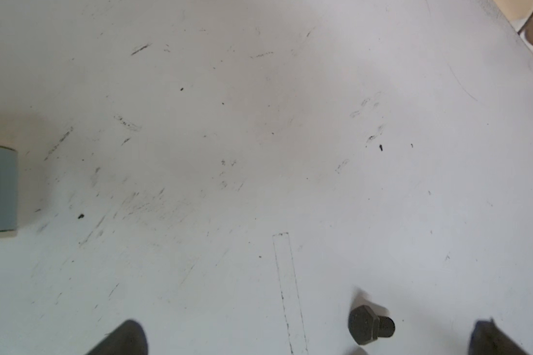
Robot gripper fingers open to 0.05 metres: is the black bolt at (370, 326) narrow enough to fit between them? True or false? true
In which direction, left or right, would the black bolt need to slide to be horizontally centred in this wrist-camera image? left
